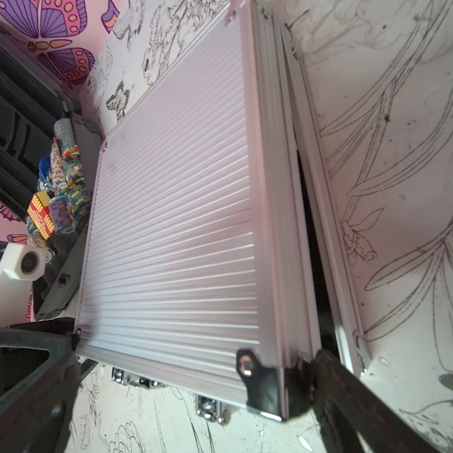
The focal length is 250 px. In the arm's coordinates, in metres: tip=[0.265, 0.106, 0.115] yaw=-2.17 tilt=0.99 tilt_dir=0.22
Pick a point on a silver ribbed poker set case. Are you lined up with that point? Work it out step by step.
Silver ribbed poker set case: pixel (198, 308)
Going straight down, the gripper lands at: (228, 355)
Offset right in the image ≈ -0.021 m
Offset up in the image ≈ 0.015 m
Image right, in the arm's axes = (cos(yaw), sin(yaw)) = (cos(-2.17), sin(-2.17)) = (-0.564, -0.826)
Image up, in the arm's axes = (-sin(yaw), cos(yaw)) = (0.826, -0.564)
Move = offset right × image right + offset up × image up = -0.021 × (-0.564, -0.826) + 0.015 × (0.826, -0.564) = (0.024, 0.009) m
Target = tip + move = (0.265, 0.106) + (0.024, 0.009) = (0.289, 0.115) m
Distance to move = √(0.024² + 0.009²) = 0.026 m
Lined up (within 0.02 m)? 0.026 ≥ 0.02, so no
